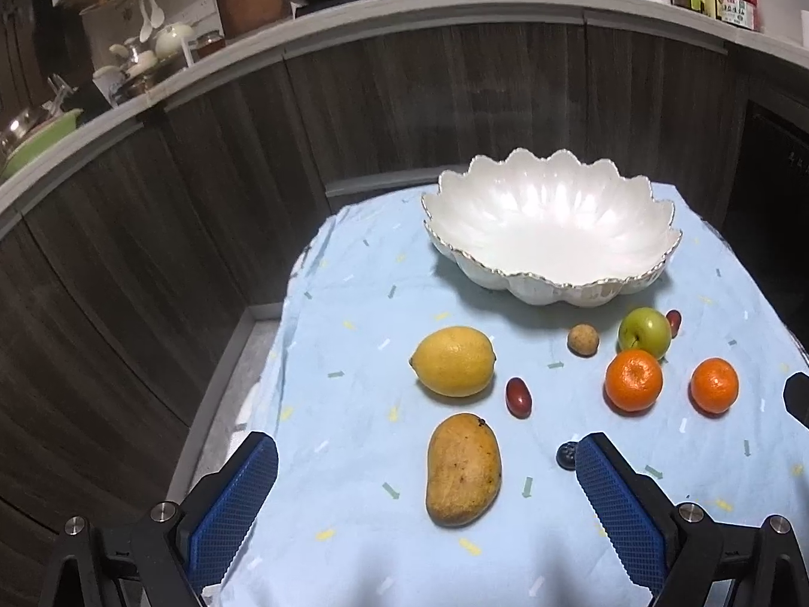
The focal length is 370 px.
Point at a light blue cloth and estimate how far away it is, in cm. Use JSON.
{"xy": [345, 595], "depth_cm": 18.9}
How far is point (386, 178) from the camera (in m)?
0.745
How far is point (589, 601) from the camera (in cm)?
16.4
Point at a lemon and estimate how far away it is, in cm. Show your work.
Location: (452, 360)
Opposite edges: (420, 380), (491, 344)
Apparent size = sqrt((491 - 420)^2 + (380 - 344)^2) = 80 px
Real size: about 5.9 cm
Depth = focal length * real size / apparent size = 370 * 5.9 / 80 = 27.3 cm
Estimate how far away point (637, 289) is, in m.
0.296
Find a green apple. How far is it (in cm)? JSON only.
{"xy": [644, 327], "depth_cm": 25.9}
